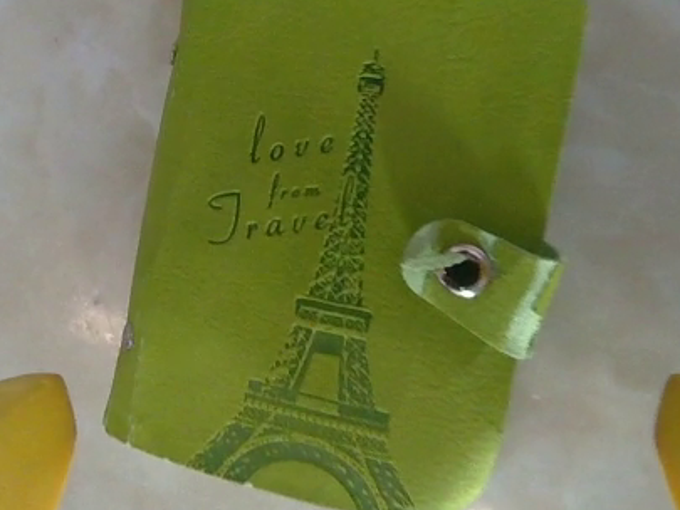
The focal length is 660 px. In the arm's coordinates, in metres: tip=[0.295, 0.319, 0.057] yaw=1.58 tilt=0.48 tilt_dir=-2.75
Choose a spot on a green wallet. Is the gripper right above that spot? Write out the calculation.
Green wallet: at (346, 270)
Spot straight below the gripper: (395, 351)
Gap right in the image ~ -0.009 m
Gap up in the image ~ 0.014 m
Image right, in the arm's axes = (cos(yaw), sin(yaw)) = (cos(1.58), sin(1.58)) = (-0.009, 1.000)
Image up, in the arm's axes = (-sin(yaw), cos(yaw)) = (-1.000, -0.009)
Move = gap right * image right + gap up * image up = -0.009 * (-0.009, 1.000) + 0.014 * (-1.000, -0.009) = (-0.014, -0.009) m
Goal = tip + move = (0.295, 0.319) + (-0.014, -0.009) = (0.281, 0.310) m
Length of the move = sqrt((-0.014)**2 + (-0.009)**2) = 0.017 m
Lined up (within 0.02 m)? 0.017 < 0.02, so yes
